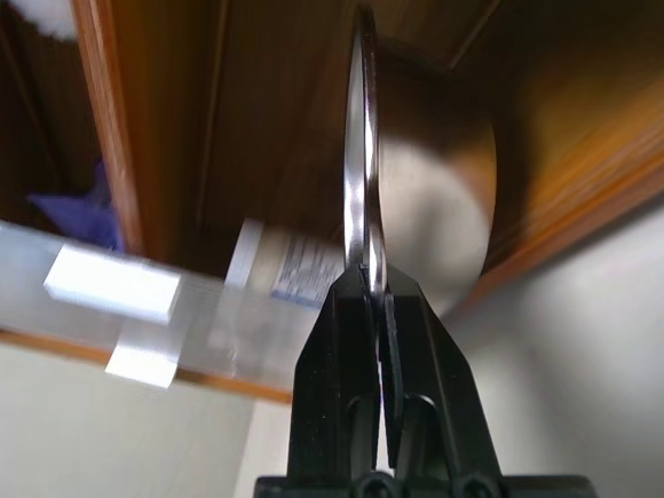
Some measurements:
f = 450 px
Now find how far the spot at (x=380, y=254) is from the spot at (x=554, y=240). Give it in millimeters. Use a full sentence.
As the crow flies, the spot at (x=554, y=240) to the spot at (x=380, y=254) is 89 millimetres.
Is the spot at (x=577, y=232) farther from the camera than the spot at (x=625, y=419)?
yep
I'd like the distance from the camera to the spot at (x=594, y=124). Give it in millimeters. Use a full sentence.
The distance from the camera to the spot at (x=594, y=124) is 143 millimetres.
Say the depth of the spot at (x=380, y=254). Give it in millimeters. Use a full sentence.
The z-distance from the camera to the spot at (x=380, y=254) is 94 millimetres.
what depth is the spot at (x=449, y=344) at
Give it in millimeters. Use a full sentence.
The spot at (x=449, y=344) sits 79 millimetres from the camera.
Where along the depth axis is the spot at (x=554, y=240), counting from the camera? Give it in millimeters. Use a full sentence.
The camera is separated from the spot at (x=554, y=240) by 153 millimetres.
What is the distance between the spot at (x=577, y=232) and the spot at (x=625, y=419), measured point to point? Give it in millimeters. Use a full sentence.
Between the spot at (x=577, y=232) and the spot at (x=625, y=419), the distance is 57 millimetres.
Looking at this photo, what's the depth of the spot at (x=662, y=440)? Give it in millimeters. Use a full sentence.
By my estimate, the spot at (x=662, y=440) is 112 millimetres from the camera.
